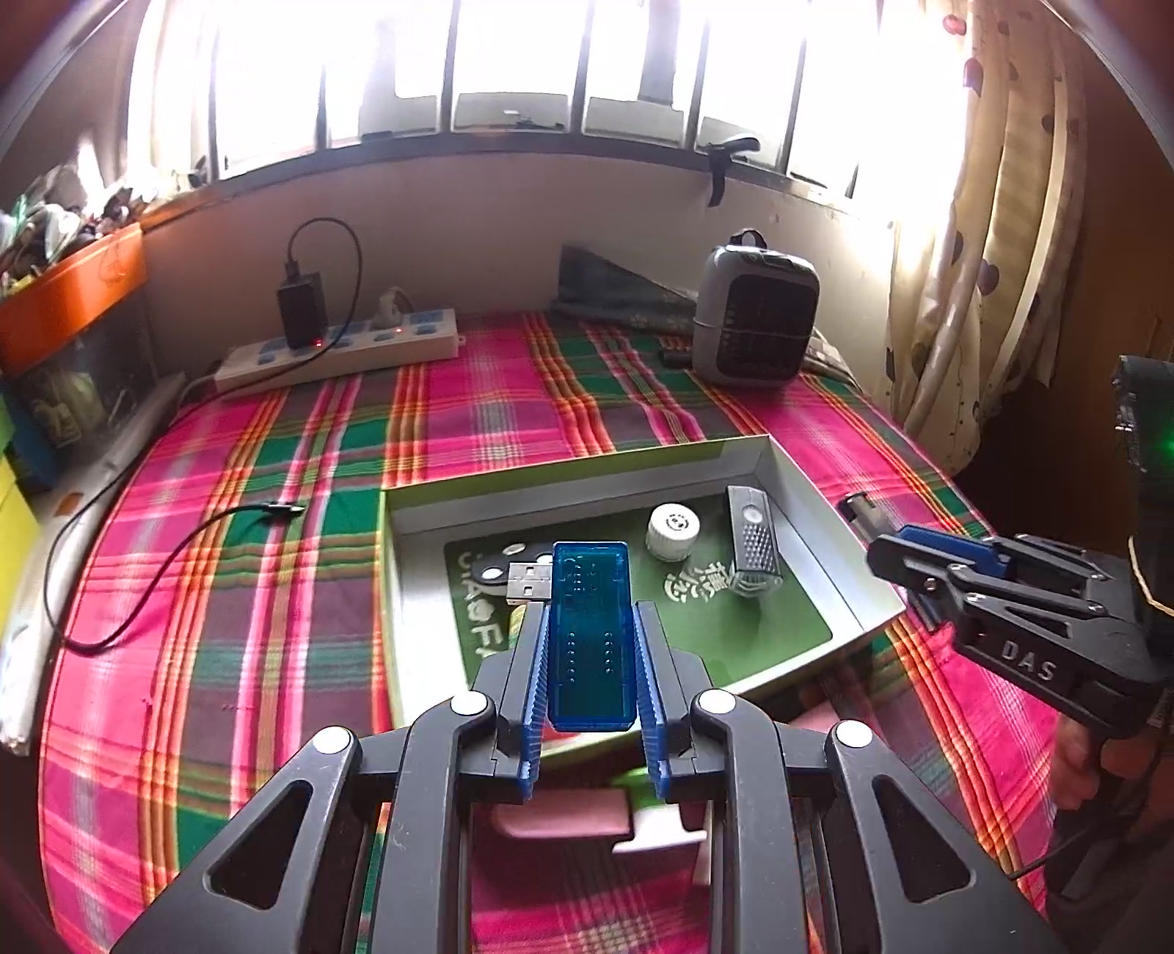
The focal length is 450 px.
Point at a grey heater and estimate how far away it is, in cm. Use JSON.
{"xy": [755, 317], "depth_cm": 35.0}
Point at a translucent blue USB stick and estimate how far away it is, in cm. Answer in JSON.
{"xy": [590, 636], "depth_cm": 11.3}
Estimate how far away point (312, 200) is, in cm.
33.5
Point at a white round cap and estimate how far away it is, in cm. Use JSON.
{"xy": [672, 530], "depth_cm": 23.3}
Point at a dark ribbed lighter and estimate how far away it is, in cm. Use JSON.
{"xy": [752, 541], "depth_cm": 22.7}
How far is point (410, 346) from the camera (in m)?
0.38
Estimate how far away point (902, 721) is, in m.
0.17
